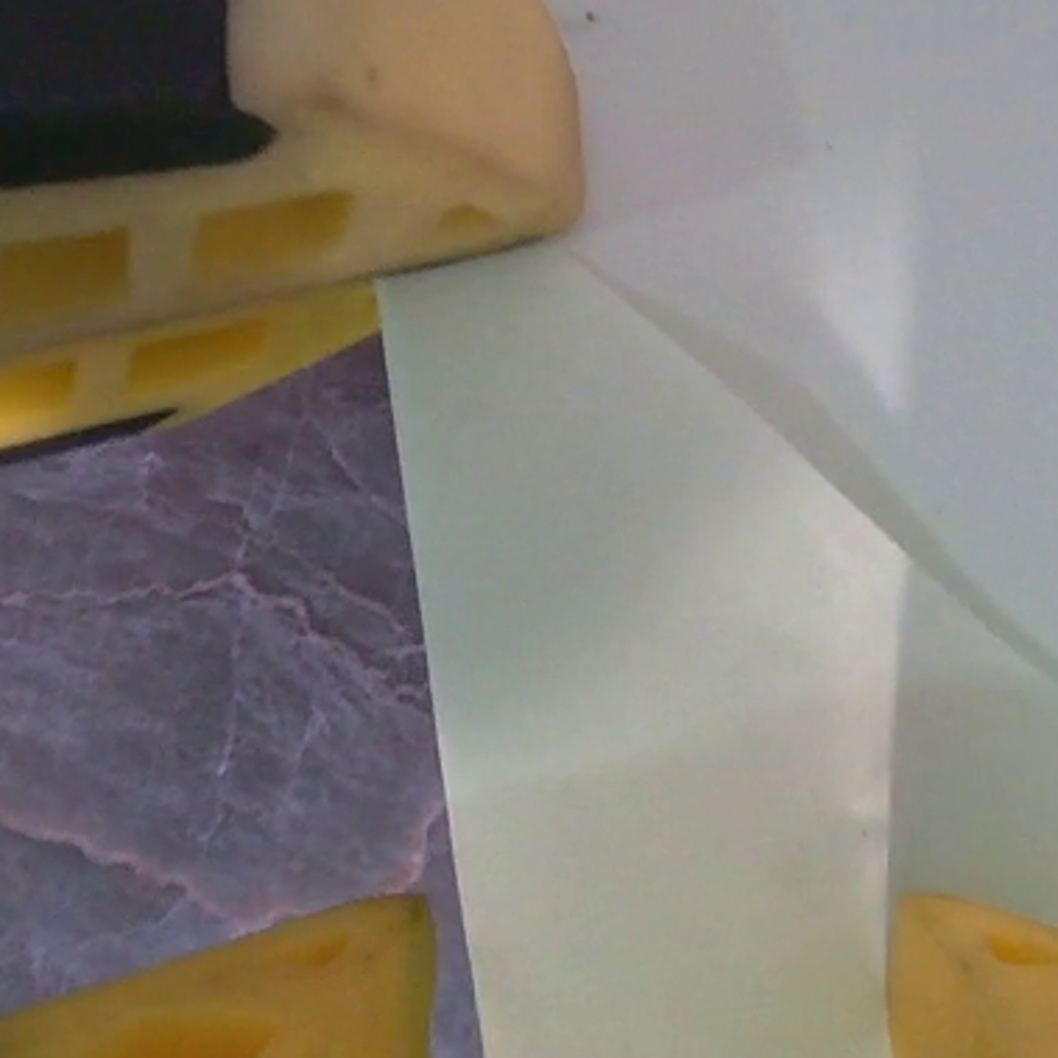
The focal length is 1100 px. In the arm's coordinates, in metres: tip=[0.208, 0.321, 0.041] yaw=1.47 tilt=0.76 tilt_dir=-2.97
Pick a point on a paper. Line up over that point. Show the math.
Paper: pixel (679, 1009)
Spot straight below the gripper: (696, 937)
Gap right in the picture ≈ -0.002 m
Gap up in the picture ≈ -0.007 m
Picture right, in the arm's axes = (cos(yaw), sin(yaw)) = (cos(1.47), sin(1.47)) = (0.101, 0.995)
Picture up, in the arm's axes = (-sin(yaw), cos(yaw)) = (-0.995, 0.101)
Move = gap right × picture right + gap up × picture up = -0.002 × (0.101, 0.995) + (-0.007) × (-0.995, 0.101) = (0.007, -0.003) m
Goal = tip + move = (0.208, 0.321) + (0.007, -0.003) = (0.215, 0.318) m
Distance to move = √(0.007² + (-0.003)²) = 0.008 m
Already lined up (within 0.02 m)? 0.008 < 0.02, so yes
